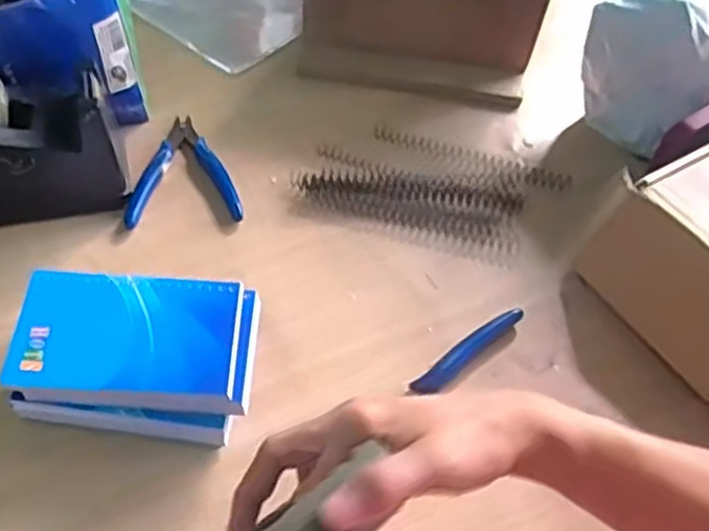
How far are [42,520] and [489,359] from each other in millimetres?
307

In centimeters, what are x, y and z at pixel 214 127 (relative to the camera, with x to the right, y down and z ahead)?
(-12.1, -12.0, 65.6)

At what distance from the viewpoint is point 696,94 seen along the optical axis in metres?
0.601

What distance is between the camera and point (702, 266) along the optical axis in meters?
0.515

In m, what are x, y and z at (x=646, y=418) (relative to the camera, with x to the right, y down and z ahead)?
(0.189, 0.100, 0.519)

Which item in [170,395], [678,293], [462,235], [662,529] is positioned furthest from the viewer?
[462,235]

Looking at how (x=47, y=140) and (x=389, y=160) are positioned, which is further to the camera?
(x=389, y=160)

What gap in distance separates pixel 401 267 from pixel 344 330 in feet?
0.236

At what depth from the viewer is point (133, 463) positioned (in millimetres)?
467

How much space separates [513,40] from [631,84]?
10.7 cm

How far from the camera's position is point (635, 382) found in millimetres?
531

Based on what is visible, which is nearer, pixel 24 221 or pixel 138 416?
pixel 138 416

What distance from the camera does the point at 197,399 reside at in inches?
17.40

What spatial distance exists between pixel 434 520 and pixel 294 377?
12.9 cm

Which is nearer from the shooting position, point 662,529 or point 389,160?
point 662,529

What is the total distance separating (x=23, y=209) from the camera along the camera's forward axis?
567 millimetres

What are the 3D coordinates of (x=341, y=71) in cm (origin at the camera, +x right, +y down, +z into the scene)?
(-1.3, -17.8, 71.4)

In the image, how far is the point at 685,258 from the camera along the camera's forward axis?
52.1cm

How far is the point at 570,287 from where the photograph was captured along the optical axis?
0.572 m

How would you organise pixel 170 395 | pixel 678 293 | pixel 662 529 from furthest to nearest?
pixel 678 293
pixel 170 395
pixel 662 529

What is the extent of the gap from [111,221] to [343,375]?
0.222 metres

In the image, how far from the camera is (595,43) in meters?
0.648

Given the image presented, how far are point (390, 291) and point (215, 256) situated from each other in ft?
0.437
